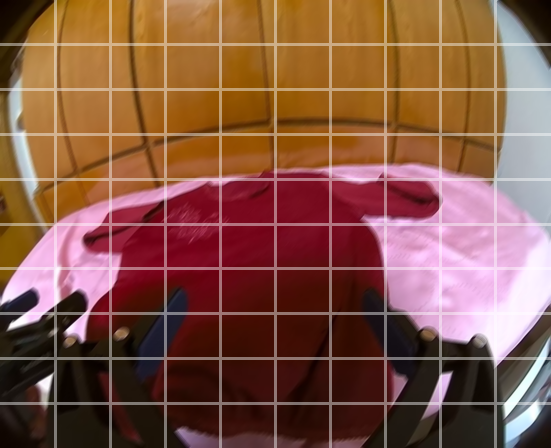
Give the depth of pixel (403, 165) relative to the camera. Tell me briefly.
The camera depth at pixel (403, 165) is 56.7 cm.
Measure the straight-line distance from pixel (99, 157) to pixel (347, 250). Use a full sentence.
A straight line from pixel (99, 157) to pixel (347, 250) would be 77.8 cm long.
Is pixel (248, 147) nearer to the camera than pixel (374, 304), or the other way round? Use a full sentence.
Measured from the camera, the closer of pixel (374, 304) and pixel (248, 147) is pixel (374, 304).
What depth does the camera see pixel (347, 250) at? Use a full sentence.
The distance between the camera and pixel (347, 250) comes out to 25.6 cm.
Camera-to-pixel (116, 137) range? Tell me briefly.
Pixel (116, 137) sits 47.9 cm from the camera.
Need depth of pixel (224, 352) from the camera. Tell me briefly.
The camera is separated from pixel (224, 352) by 16.4 cm.
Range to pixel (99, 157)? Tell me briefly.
Pixel (99, 157) lies at roughly 50.0 cm from the camera.
